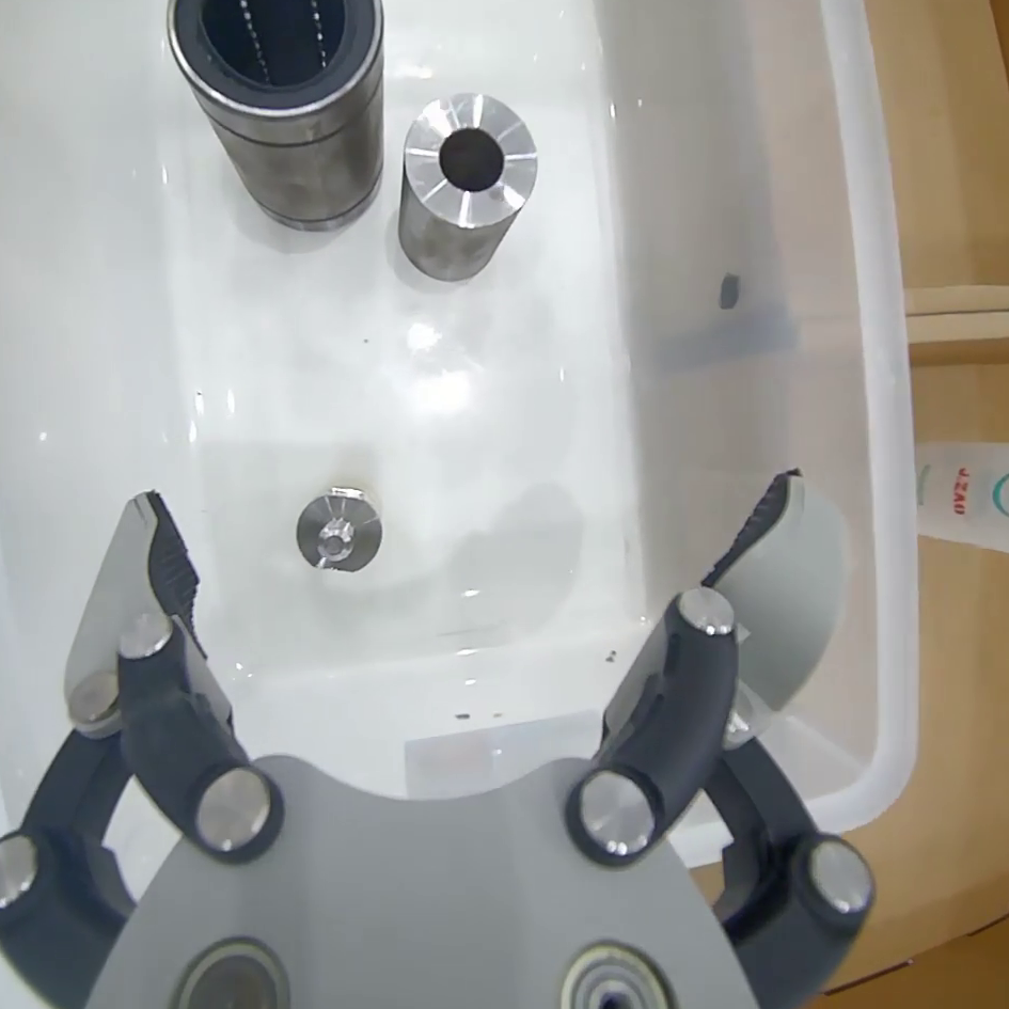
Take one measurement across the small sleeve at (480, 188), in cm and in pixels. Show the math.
True span ≈ 3.7 cm
Endpoints: (402, 184), (532, 191)
Apparent span = √((532 − 402)² + (191 − 184)²) = 130 px
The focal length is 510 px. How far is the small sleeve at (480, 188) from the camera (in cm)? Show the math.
Depth = focal length × true span / apparent span = 510 × 3.7 / 130 = 14.5 cm
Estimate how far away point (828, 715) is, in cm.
12.5
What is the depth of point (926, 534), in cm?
19.2
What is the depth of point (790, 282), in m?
0.124
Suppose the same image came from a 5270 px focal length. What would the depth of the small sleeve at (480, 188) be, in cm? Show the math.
Depth = focal length × true span / apparent span = 5270 × 3.7 / 130 = 150.0 cm
